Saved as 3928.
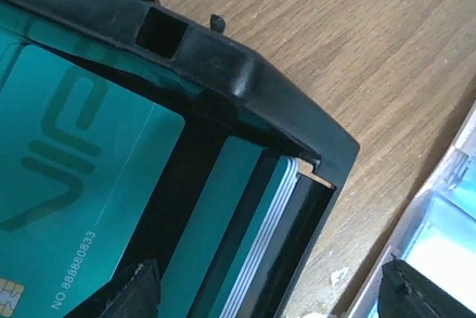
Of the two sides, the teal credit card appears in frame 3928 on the left.
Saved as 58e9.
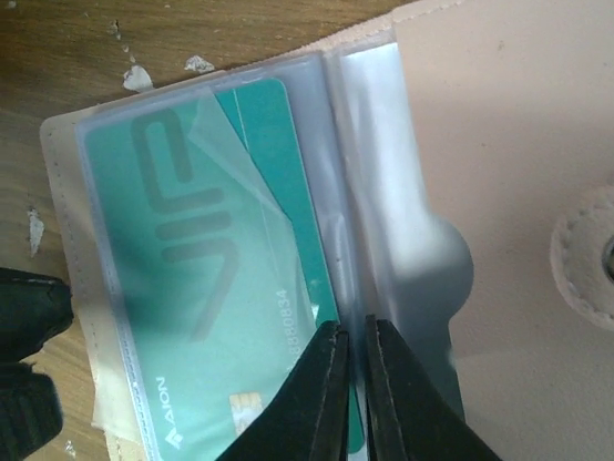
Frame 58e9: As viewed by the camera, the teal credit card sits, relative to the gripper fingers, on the left.
